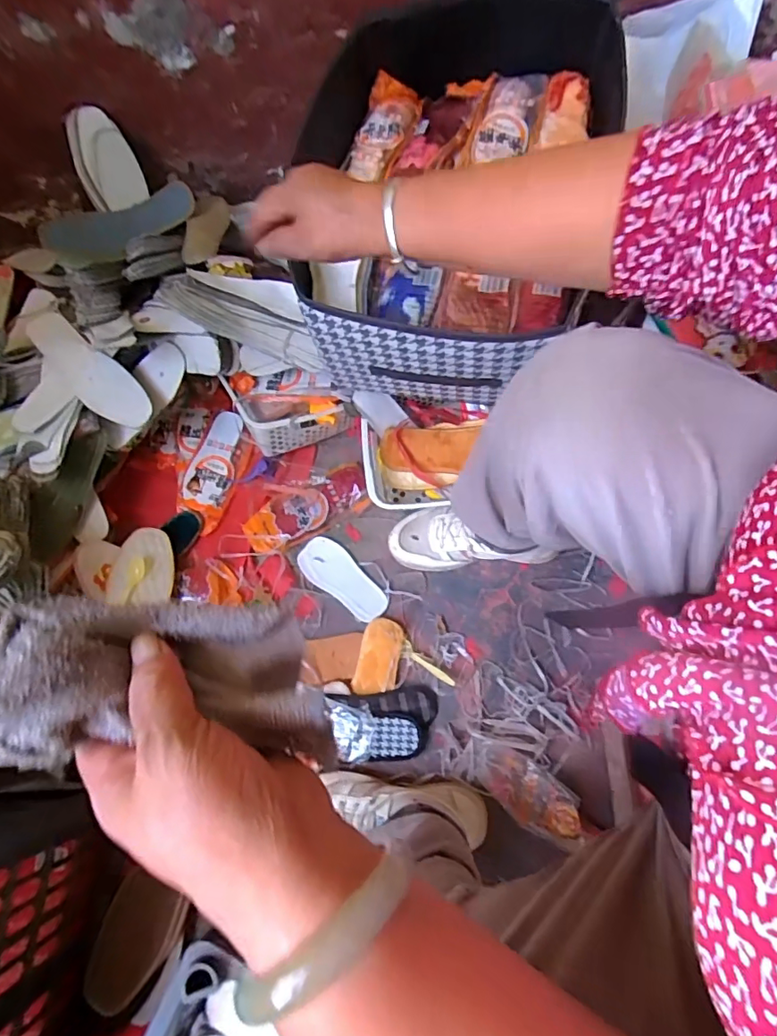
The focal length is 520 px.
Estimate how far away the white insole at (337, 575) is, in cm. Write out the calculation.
Edge pixels: (306, 543), (380, 617)
Physical span ~ 15.2 cm
Span in pixels = sqrt((380 - 306)**2 + (617 - 543)**2) = 105 px
Depth = focal length * physical span / span in pixels = 520 * 15.2 / 105 = 75.3 cm
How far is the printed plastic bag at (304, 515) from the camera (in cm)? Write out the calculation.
Edge pixels: (242, 526), (367, 498)
Physical span ~ 19.4 cm
Span in pixels = sqrt((367 - 242)**2 + (526 - 498)**2) = 128 px
Depth = focal length * physical span / span in pixels = 520 * 19.4 / 128 = 78.8 cm
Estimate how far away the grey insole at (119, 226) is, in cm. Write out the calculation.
Edge pixels: (41, 246), (194, 200)
Physical span ~ 26.5 cm
Span in pixels = sqrt((194 - 41)**2 + (246 - 200)**2) = 160 px
Depth = focal length * physical span / span in pixels = 520 * 26.5 / 160 = 86.1 cm
